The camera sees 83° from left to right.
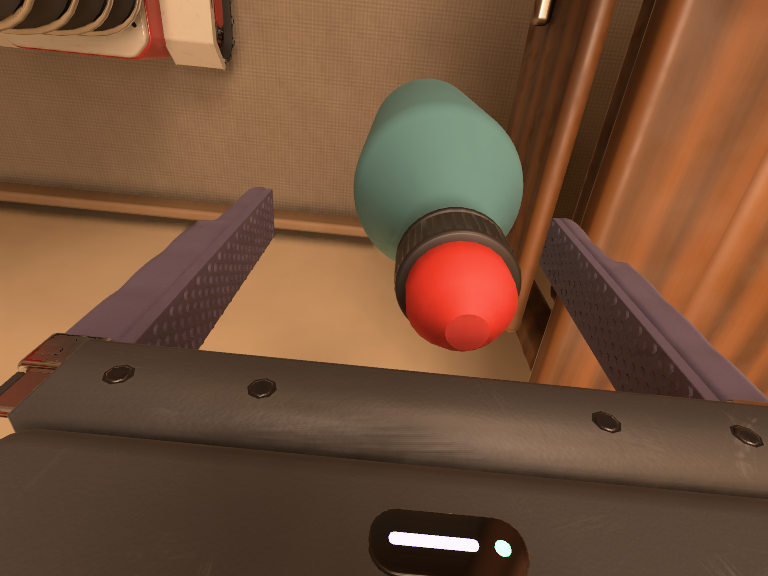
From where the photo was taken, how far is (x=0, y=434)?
0.079 meters

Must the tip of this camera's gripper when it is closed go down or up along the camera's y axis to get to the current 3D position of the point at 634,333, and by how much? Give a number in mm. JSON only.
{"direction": "down", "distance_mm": 42}

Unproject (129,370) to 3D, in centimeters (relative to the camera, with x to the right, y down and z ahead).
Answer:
(-4.3, 1.4, 7.3)

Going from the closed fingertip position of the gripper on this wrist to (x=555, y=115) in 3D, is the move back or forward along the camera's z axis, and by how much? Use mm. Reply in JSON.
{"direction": "forward", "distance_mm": 154}

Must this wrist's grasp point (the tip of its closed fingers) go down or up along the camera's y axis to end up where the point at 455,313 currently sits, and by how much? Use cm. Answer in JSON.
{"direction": "down", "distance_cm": 3.5}

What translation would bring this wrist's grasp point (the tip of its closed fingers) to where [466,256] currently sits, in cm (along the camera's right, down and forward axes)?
(0.7, 2.2, -10.4)

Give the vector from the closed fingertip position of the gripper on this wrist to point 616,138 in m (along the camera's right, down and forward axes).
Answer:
(0.157, -0.080, 0.110)

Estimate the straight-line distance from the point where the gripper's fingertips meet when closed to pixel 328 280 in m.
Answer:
0.778

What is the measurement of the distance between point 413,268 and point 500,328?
0.086ft

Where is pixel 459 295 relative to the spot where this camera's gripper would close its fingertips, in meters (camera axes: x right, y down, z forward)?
(0.005, 0.031, -0.108)

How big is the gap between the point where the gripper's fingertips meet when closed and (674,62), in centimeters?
22.2

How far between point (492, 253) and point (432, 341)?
0.086 ft

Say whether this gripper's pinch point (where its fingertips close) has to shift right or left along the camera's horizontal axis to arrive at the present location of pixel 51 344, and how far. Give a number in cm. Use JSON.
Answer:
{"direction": "left", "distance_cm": 8.2}

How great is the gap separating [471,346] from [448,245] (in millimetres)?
26

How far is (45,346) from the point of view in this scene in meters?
0.090

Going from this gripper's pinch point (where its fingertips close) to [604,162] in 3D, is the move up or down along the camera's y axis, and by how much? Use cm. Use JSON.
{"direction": "up", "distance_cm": 6.7}

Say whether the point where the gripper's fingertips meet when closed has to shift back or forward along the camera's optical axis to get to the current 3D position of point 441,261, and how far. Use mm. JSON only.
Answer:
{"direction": "back", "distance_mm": 103}

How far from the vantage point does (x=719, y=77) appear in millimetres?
282

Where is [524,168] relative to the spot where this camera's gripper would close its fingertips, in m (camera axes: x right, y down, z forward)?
(0.127, -0.090, 0.224)

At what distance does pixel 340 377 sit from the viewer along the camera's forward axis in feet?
0.253
